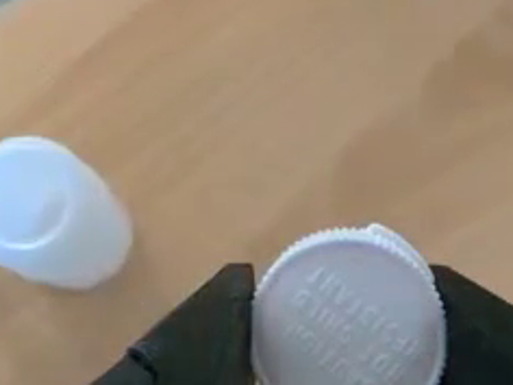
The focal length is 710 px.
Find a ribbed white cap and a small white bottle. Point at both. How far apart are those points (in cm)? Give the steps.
Ribbed white cap: at (344, 333), depth ≈ 9.3 cm
Small white bottle: at (40, 216), depth ≈ 16.4 cm
Difference in the image plane ≈ 6.6 cm
Depth difference = 16.4 − 9.3 = 7.1 cm
Distance = √(difference in the image plane² + depth difference²) = √(6.6² + 7.1²) = 9.7 cm
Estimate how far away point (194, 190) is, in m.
0.227
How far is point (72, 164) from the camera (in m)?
0.169
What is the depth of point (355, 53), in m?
0.240
